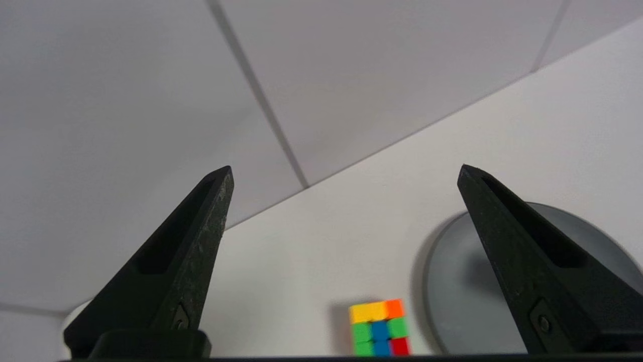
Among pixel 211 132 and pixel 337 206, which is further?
pixel 337 206

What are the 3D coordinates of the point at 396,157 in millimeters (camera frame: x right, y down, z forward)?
(117, -31, 485)

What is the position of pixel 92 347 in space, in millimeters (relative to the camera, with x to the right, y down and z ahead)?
(-43, 32, 61)

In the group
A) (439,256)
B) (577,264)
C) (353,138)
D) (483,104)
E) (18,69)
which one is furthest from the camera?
(483,104)

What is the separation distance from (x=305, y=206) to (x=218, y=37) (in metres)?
0.28

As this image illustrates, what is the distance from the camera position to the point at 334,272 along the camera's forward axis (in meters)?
0.42

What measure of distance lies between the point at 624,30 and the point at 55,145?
2.509ft

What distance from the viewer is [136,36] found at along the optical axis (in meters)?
0.23

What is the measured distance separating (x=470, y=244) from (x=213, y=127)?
33.1 centimetres

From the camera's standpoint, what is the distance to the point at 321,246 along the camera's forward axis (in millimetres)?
444

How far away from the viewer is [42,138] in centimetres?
26.4

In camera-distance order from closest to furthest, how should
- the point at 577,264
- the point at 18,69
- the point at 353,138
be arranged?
1. the point at 577,264
2. the point at 18,69
3. the point at 353,138

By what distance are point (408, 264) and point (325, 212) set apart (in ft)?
0.44

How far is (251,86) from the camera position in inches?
12.21

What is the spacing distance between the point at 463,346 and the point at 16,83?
46.3 cm

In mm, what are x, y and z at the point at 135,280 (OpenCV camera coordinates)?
(-41, 23, 72)

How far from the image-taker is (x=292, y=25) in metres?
0.28

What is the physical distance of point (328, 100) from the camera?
1.207ft

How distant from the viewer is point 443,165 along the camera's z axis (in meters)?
0.46

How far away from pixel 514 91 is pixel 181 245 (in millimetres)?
553

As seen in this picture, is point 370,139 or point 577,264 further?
point 370,139

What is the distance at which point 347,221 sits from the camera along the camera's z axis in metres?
0.45

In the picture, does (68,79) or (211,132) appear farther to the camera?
(211,132)
